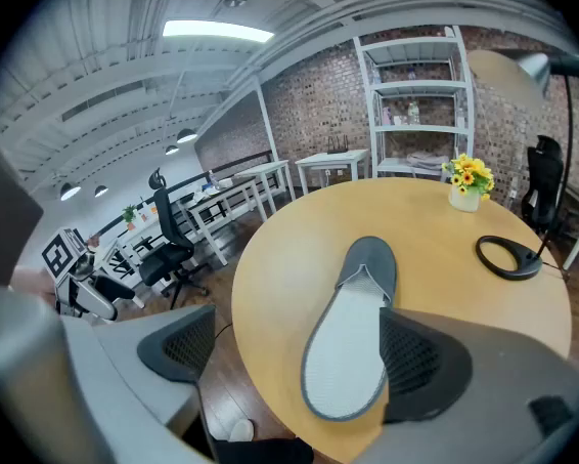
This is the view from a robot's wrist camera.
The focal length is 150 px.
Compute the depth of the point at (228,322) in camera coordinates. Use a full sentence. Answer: The range from the camera to the point at (228,322) is 1.25 m.
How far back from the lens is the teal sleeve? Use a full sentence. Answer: There isn't a teal sleeve in this view.
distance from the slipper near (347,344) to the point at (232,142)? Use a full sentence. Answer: The straight-line distance between the slipper near (347,344) and the point at (232,142) is 6.03 m.
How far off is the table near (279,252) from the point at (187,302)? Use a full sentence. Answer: A string stretched from the point at (187,302) to the table near (279,252) would measure 1.76 m.
